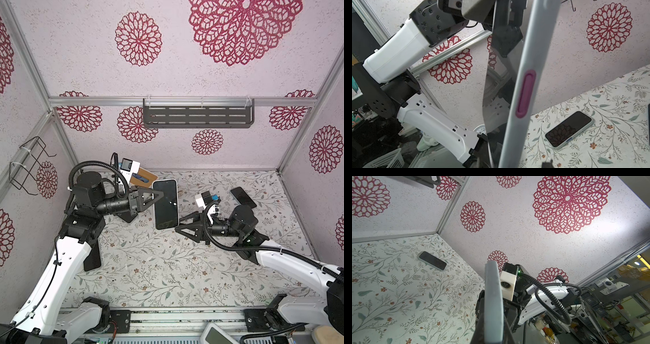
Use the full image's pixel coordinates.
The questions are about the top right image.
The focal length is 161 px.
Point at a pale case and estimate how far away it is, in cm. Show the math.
Position in the image: (532, 44)
Opposite edges: (521, 54), (545, 60)
Size in the image = sqrt((545 - 521)**2 + (60 - 54)**2) = 25 px
Real size ~ 1.1 cm
Distance = focal length * real size / size in the image = 161 * 1.1 / 25 = 7.1 cm
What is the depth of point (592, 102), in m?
0.580
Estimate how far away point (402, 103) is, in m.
0.360
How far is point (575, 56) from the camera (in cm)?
66.8
